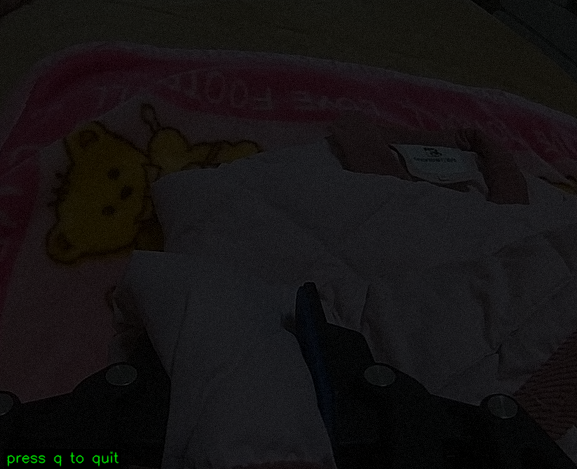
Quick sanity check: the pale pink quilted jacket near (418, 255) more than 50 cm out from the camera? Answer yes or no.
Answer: no
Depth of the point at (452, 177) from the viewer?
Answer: roughly 40.1 cm
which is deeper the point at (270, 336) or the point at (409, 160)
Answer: the point at (409, 160)
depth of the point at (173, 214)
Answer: roughly 26.6 cm
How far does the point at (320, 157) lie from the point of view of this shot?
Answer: roughly 37.1 cm
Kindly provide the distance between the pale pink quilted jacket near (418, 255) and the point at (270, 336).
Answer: roughly 19.2 cm
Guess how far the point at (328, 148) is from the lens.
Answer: roughly 38.2 cm
